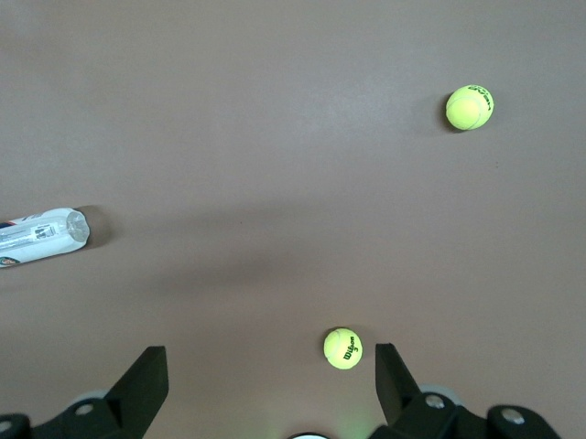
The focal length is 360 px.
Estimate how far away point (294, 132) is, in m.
0.590
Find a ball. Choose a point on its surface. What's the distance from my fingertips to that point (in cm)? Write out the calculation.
Where the fingertips would meet: at (271, 349), depth: about 16.4 cm
Ball: at (471, 104), depth: about 52.3 cm
Ahead = object depth - fingertip depth = 52.3 - 16.4 = 35.9 cm
Right of the fingertips: about 27.2 cm
Down from the fingertips: about -23.3 cm
Straight-line distance = sqrt(ahead^2 + right^2 + down^2) = sqrt(35.9^2 + 27.2^2 + (-23.3)^2) = 50.7 cm
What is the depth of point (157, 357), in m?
0.139
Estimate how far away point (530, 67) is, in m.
0.562
